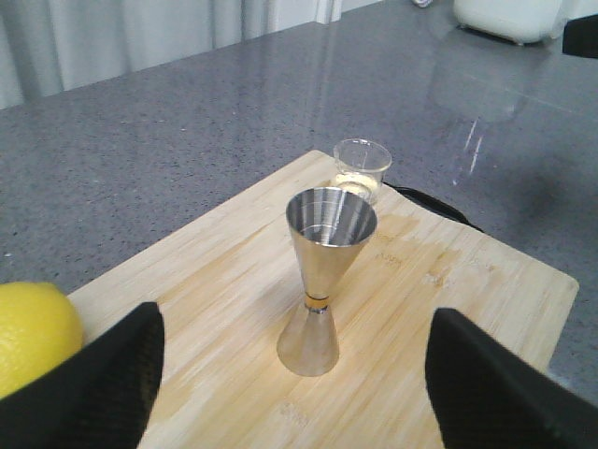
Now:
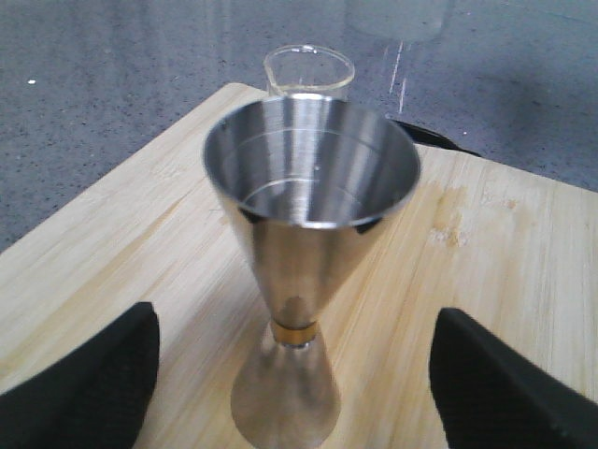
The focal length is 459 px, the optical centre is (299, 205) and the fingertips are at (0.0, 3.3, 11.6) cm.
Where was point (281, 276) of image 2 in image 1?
[312, 269]
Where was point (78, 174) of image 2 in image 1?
[206, 197]
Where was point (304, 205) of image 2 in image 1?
[327, 238]
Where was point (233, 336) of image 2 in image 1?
[284, 310]
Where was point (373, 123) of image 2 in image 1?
[361, 203]
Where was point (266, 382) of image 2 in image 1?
[297, 329]
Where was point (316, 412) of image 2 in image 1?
[322, 351]
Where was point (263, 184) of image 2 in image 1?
[310, 225]
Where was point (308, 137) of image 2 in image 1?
[333, 206]
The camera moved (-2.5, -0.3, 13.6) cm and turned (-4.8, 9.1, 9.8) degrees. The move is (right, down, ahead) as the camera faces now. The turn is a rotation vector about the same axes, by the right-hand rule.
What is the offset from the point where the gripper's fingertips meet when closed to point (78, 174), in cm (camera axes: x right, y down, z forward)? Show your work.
Same point in image 1: (206, 197)
Lens distortion: too large to triangulate
Depth by eye ≈ 29.2 cm
Right of the camera ≈ -13.9 cm
Down from the camera ≈ -2.0 cm
From the fingertips = (right, down, depth) − fingertips = (-13.9, -2.0, 29.2) − (0.0, 3.3, 11.6) = (-13.9, -5.3, 17.6) cm
Would the fingertips close on that exact spot? no
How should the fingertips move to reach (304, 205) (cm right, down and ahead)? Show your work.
Same point in image 1: (327, 238)
Lens distortion: small
Without the rotation = (327, 238) rotated by (4.8, -9.1, -9.8) degrees = (256, 201)
Parallax in x = 256 − 304 = -48 px
Pixels from centre = 256 − 299 = -43 px
Depth = (focal length × move right − pixels from centre × move ahead) / parallax = (459 × (-2.5) − (-43) × 13.6) / (-48) = (-1147.5 − (-584.8)) / (-48) = -562.7 / (-48) = 11.7 cm
Right of the camera = (x − centre x) × depth / focal length = (304 − 299) × 11.7 / 459 = 0.1 cm
Down from the camera = (y − centre y) × depth / focal length = (205 − 205) × 11.7 / 459 = 0.0 cm
From the fingertips = (right, down, depth) − fingertips = (0.1, 0.0, 11.7) − (0.0, 3.3, 11.6) = (0.1, -3.3, 0.1) cm
Would the fingertips close on that exact spot? no
